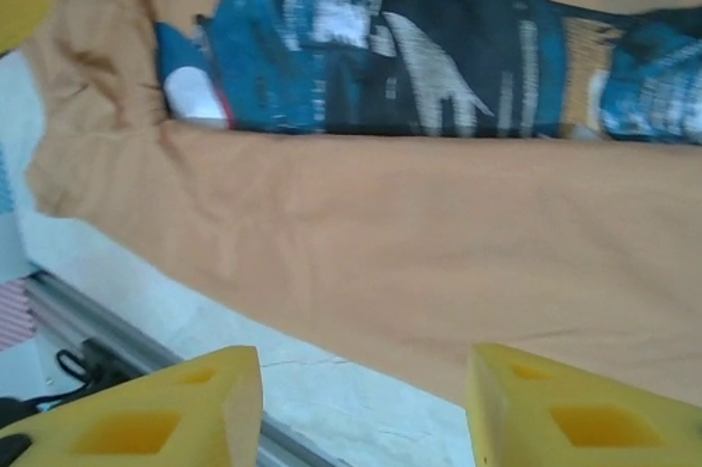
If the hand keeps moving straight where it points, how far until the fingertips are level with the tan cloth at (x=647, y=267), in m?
0.066 m

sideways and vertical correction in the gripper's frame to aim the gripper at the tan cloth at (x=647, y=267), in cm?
8.6 cm right; 2.7 cm down

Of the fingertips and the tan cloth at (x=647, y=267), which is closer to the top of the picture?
the tan cloth at (x=647, y=267)

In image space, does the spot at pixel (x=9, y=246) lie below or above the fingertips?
above

